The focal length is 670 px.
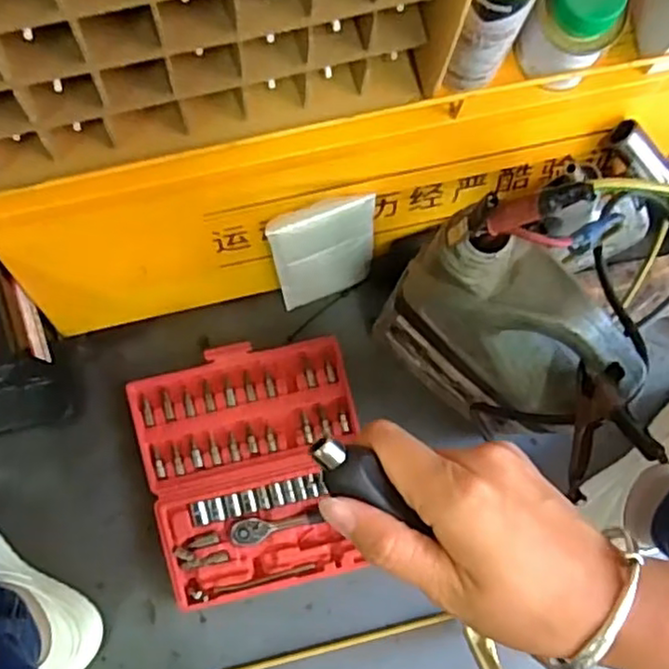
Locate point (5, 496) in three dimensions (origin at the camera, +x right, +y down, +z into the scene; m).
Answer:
(-0.362, 0.182, 0.721)

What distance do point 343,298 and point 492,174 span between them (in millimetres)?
208

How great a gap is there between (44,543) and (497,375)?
0.522 m

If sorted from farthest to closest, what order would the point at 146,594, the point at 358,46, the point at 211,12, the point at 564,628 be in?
the point at 146,594 → the point at 358,46 → the point at 211,12 → the point at 564,628

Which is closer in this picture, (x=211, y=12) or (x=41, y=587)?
(x=211, y=12)

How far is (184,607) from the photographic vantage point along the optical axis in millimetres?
690

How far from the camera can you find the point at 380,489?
0.240 meters

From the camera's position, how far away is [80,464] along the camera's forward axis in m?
0.735

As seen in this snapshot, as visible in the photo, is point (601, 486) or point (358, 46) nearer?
point (358, 46)

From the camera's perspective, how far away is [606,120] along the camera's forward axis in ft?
2.233

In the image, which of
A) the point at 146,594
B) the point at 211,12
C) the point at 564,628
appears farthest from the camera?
the point at 146,594

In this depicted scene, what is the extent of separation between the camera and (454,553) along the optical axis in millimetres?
233

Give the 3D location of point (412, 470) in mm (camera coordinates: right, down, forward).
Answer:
(29, 51, 240)

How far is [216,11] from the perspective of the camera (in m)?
0.436

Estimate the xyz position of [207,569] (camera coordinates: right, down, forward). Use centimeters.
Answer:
(-13.9, 26.1, 70.3)

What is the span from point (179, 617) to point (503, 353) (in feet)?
1.525

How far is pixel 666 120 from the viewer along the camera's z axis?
0.673m

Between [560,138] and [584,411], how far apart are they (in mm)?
307

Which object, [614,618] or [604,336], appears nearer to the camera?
[614,618]

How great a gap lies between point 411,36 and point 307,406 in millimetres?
389

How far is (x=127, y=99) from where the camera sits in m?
0.477

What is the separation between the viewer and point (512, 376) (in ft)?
1.831

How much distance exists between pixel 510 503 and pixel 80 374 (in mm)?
614
